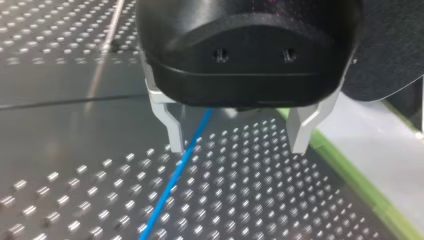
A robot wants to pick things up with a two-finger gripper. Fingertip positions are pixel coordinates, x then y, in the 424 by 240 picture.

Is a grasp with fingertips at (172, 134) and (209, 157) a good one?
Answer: Yes

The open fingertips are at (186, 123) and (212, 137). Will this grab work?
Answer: Yes

